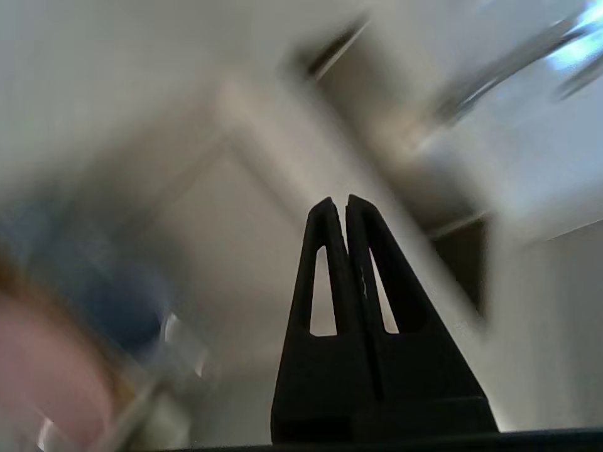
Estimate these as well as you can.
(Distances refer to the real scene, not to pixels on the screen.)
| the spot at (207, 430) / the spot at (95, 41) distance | 51.9 cm |
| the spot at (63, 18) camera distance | 31.7 cm |
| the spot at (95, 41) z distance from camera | 33.4 cm |
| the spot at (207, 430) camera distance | 60.0 cm |
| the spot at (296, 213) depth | 52.8 cm |
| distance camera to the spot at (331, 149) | 50.6 cm |
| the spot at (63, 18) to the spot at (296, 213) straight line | 30.7 cm |
